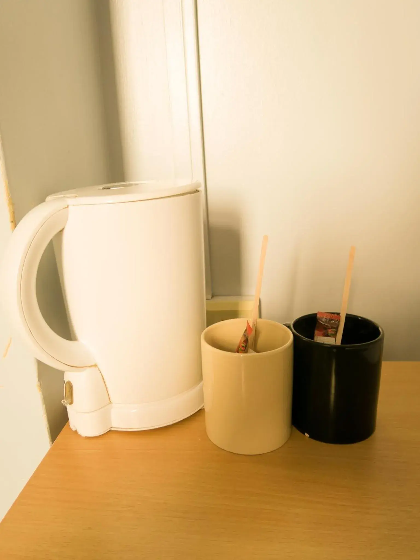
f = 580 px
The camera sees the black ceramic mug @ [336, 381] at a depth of 51.3 cm.
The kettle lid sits 51.1 cm from the camera.
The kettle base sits 54.7 cm from the camera.
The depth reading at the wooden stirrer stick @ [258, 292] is 55.3 cm.
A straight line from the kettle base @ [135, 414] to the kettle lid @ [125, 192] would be 20.7 cm long.
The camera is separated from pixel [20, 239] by 46.8 cm.
